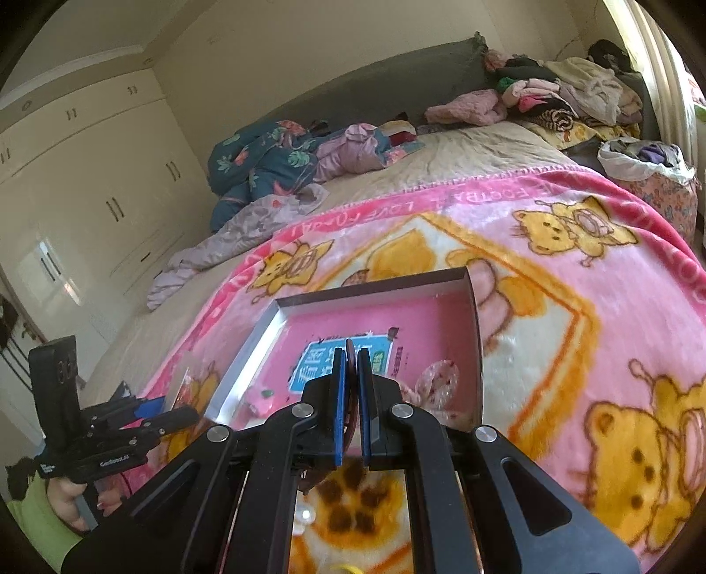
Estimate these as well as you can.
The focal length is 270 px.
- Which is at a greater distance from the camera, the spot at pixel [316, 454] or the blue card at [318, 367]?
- The blue card at [318, 367] is deeper.
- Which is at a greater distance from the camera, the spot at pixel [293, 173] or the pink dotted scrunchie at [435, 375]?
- The spot at pixel [293, 173] is deeper.
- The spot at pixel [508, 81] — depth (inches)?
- It's roughly 38.6 in from the lens.
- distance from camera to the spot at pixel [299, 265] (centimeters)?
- The spot at pixel [299, 265] sits about 58.5 cm away.
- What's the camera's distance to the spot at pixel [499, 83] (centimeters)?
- 105.0 cm or so.
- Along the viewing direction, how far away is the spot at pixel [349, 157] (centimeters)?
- The spot at pixel [349, 157] sits about 114.8 cm away.
